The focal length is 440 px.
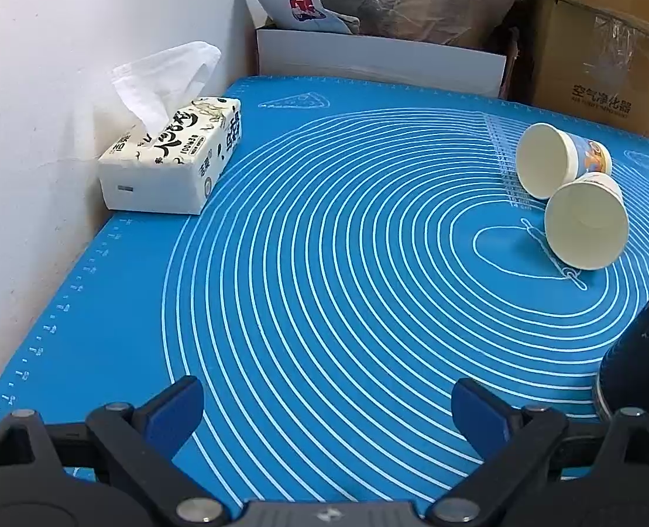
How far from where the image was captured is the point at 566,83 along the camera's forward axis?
0.571m

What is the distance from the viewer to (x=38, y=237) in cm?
27.1

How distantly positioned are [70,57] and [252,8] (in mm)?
421

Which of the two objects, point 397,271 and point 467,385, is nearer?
point 467,385

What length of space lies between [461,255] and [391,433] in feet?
0.498

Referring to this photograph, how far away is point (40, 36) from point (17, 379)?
9.11 inches

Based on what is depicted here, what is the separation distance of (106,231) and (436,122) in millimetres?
372

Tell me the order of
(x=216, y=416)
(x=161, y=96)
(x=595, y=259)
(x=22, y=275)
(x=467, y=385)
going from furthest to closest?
1. (x=161, y=96)
2. (x=595, y=259)
3. (x=22, y=275)
4. (x=216, y=416)
5. (x=467, y=385)

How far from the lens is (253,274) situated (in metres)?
0.291

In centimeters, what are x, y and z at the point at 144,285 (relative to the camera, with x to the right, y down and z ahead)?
(-12.4, 1.5, 28.2)

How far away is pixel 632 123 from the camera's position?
56.2 centimetres

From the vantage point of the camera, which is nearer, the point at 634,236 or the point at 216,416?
the point at 216,416

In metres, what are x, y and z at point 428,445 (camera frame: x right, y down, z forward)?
(0.052, 0.092, 0.202)

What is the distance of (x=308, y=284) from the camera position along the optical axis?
0.934 ft

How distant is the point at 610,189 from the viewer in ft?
0.895

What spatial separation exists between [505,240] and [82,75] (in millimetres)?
362

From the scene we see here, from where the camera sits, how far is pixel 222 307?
26.9 centimetres

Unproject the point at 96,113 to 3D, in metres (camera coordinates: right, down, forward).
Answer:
(-0.191, -0.127, 0.315)

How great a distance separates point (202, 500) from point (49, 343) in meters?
0.241

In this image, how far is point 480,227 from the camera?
1.097 feet

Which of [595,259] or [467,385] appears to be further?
[595,259]

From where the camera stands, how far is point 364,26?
0.569 metres

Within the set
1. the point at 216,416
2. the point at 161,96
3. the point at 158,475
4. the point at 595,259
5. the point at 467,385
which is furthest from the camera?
the point at 161,96
